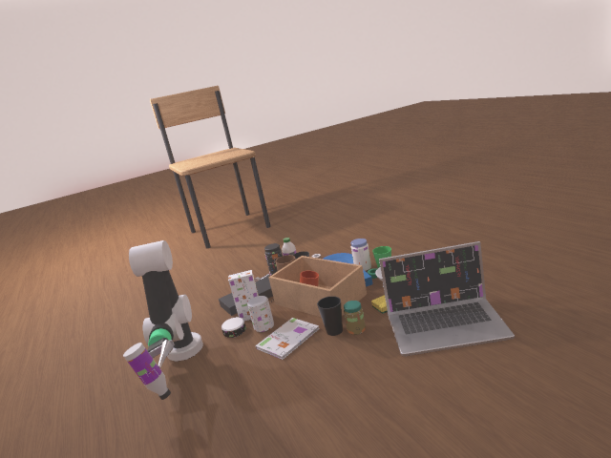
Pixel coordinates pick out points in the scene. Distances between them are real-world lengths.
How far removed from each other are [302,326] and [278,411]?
378 millimetres

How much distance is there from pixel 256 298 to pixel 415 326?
0.556 m

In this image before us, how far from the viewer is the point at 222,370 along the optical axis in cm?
136.9

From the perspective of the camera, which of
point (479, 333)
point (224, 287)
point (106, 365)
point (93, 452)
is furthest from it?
point (224, 287)

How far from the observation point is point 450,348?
1253mm

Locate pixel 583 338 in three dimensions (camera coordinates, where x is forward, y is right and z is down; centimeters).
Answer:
(119.1, 76.3, 30.0)

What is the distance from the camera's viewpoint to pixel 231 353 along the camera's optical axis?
1.449 m

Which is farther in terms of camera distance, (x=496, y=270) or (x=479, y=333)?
(x=496, y=270)

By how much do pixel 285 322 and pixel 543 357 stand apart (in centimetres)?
80.2

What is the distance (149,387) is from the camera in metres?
1.140

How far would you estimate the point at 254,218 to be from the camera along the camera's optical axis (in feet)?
9.370

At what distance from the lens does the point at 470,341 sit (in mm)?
1254

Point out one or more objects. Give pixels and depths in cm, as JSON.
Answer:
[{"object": "bottle", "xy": [147, 370], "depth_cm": 112.9}, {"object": "box", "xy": [242, 292], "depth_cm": 159.4}, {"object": "can", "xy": [261, 314], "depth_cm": 150.6}]

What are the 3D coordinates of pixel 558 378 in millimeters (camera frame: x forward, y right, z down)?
(1075, 627, 370)

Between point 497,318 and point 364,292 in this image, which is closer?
point 497,318

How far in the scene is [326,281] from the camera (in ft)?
5.732

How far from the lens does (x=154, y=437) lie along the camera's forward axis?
1153 mm

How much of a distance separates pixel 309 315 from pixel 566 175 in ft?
5.970
